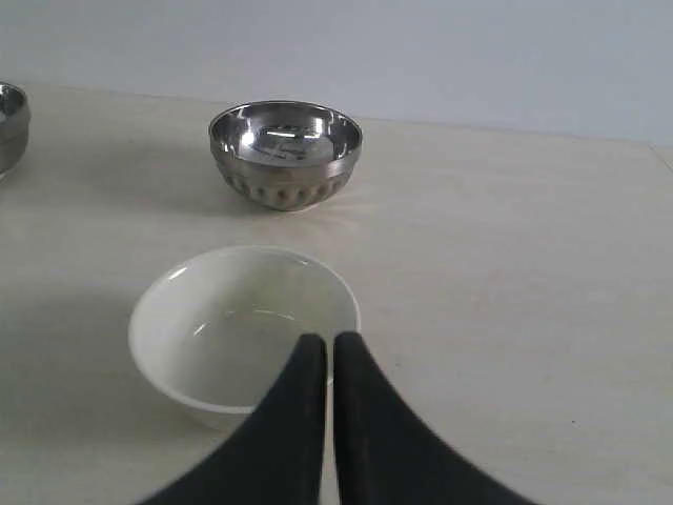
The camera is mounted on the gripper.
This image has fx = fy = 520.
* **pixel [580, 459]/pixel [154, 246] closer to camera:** Pixel [580, 459]
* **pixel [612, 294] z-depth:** 42.2 centimeters
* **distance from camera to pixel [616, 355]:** 36.7 centimeters
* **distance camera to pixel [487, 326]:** 37.9 centimeters
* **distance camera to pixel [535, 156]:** 62.1 centimeters
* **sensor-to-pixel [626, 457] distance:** 30.1 centimeters
